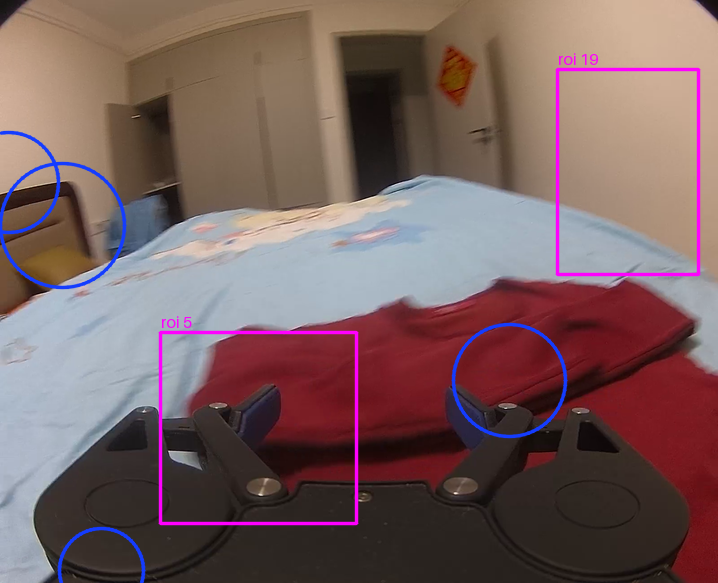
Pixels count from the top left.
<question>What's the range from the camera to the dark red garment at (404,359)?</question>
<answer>27 cm.</answer>
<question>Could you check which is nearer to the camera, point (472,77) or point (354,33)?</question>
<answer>Point (472,77).</answer>
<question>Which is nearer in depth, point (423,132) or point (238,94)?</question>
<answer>Point (238,94).</answer>
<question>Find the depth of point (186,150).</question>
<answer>247 cm.</answer>
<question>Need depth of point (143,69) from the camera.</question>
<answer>209 cm.</answer>
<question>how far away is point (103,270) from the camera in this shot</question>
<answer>84 cm.</answer>
